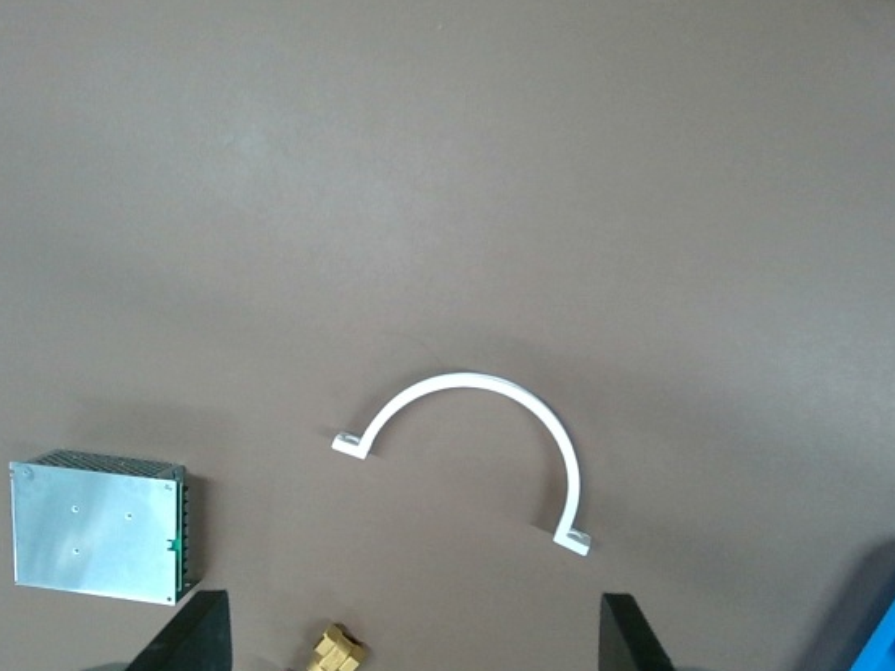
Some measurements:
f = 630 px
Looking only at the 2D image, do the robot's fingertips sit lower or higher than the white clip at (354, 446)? lower
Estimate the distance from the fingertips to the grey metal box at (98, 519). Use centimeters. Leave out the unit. 39.2
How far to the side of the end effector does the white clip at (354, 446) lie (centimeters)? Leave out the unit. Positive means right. -6.2
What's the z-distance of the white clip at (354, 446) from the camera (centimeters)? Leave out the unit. 44.9
